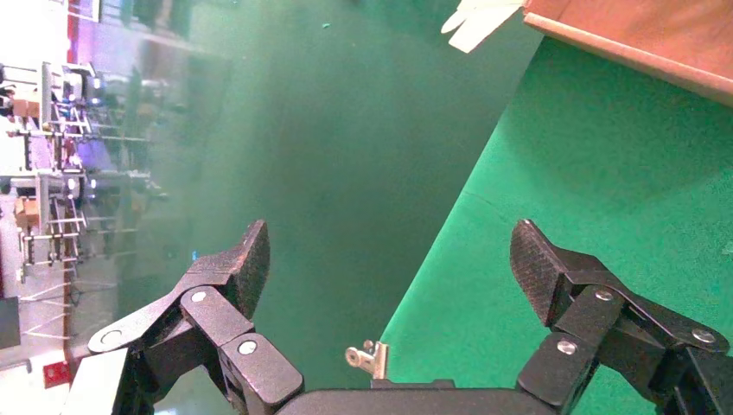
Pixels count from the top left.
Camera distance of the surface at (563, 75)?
roughly 301 mm
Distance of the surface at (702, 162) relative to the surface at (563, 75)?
roughly 114 mm
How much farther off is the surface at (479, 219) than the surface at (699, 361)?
roughly 277 mm
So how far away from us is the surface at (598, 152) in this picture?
roughly 290 mm
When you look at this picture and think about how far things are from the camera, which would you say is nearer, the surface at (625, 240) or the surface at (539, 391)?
the surface at (539, 391)
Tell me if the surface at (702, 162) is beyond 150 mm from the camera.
yes
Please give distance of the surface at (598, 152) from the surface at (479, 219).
roughly 114 mm
